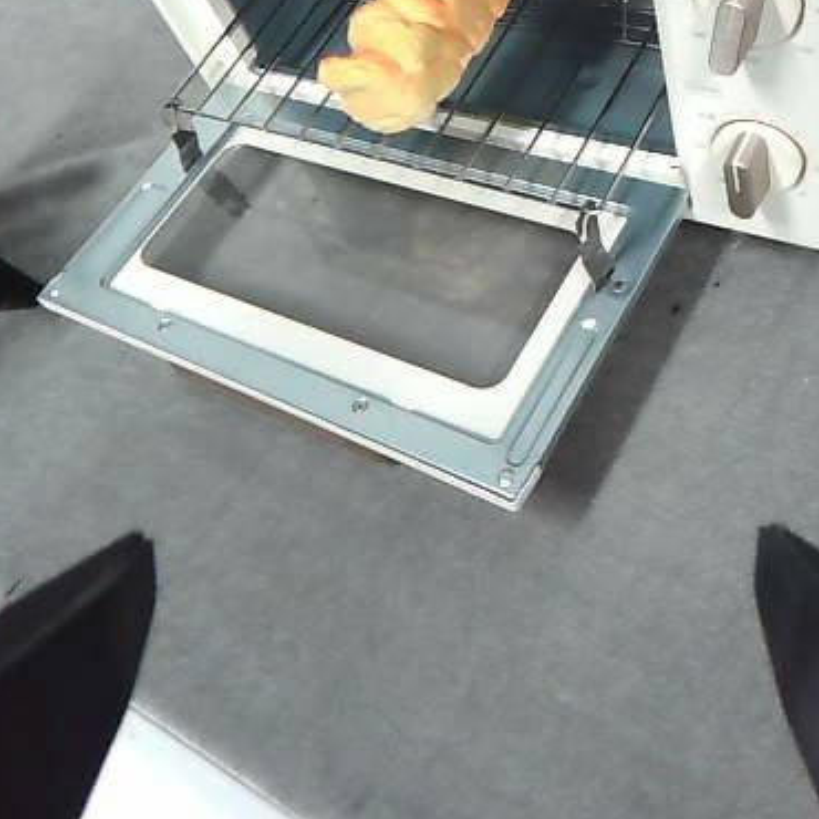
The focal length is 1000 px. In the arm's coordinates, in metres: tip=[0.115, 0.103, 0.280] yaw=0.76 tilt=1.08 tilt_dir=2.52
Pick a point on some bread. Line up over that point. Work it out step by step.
Bread: at (417, 21)
Spot straight below the gripper: below the picture
Offset right in the picture: about -0.061 m
Offset up in the picture: about 0.313 m
Picture right, in the arm's axes = (cos(yaw), sin(yaw)) = (cos(0.76), sin(0.76)) = (0.725, 0.689)
Picture up, in the arm's axes = (-sin(yaw), cos(yaw)) = (-0.689, 0.725)
Move = offset right * picture right + offset up * picture up = -0.061 * (0.725, 0.689) + 0.313 * (-0.689, 0.725) = (-0.260, 0.185) m
Target = tip + move = (0.115, 0.103) + (-0.260, 0.185) = (-0.145, 0.288) m
Length of the move = sqrt((-0.260)^2 + 0.185^2) = 0.319 m
Already lined up (within 0.02 m)? 0.319 >= 0.02, so no
